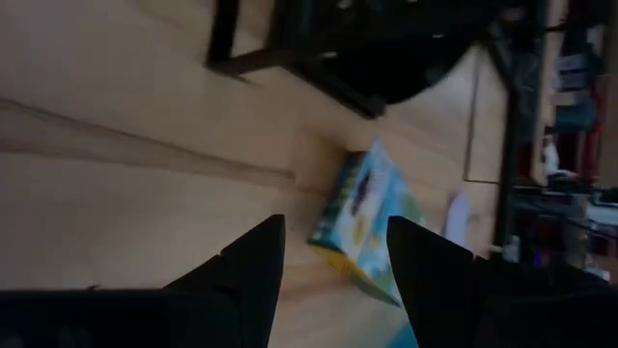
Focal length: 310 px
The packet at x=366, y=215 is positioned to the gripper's right.
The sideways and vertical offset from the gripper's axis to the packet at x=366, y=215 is 2.2 cm to the right and 2.7 cm down.
